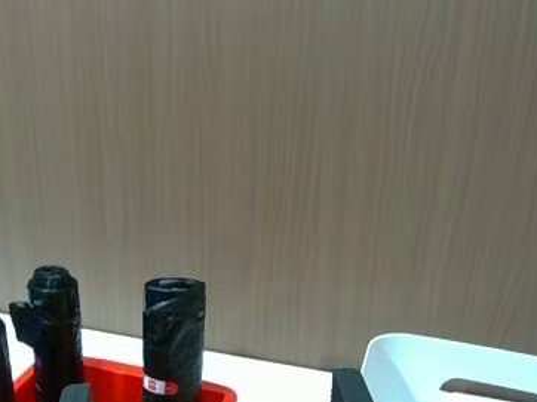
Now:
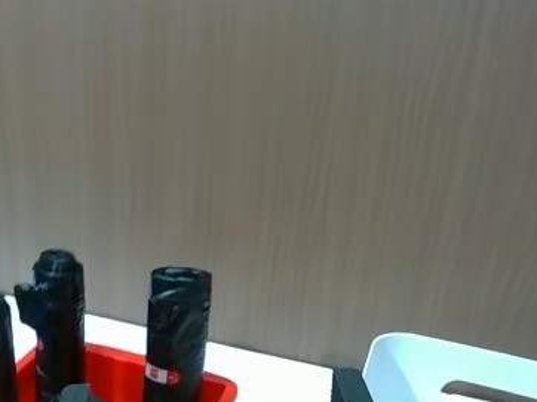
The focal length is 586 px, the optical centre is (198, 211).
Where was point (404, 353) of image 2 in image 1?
[401, 354]
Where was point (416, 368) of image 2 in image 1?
[413, 368]
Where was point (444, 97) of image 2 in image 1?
[428, 97]
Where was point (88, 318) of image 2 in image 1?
[84, 332]
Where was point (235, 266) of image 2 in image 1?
[230, 274]
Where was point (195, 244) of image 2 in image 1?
[189, 254]
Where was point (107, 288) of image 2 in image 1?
[104, 303]
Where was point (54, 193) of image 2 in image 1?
[47, 210]
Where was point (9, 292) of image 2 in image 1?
[4, 311]
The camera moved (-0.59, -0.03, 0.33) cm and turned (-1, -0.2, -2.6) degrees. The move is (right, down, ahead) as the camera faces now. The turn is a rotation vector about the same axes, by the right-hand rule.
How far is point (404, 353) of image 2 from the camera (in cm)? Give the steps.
Same point in image 1: (401, 354)
Lens distortion: small
Corrected for the turn = (401, 354) rotated by (1, 0.2, 2.6) degrees = (396, 352)
Parallax in x = 396 - 404 = -8 px, too small to triangulate
Depth ≈ 45.7 cm
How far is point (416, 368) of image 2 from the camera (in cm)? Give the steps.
Same point in image 1: (413, 368)
Lens distortion: small
Corrected for the turn = (413, 368) rotated by (1, 0.2, 2.6) degrees = (407, 367)
Parallax in x = 407 - 416 = -9 px, too small to triangulate
Depth ≈ 45.9 cm
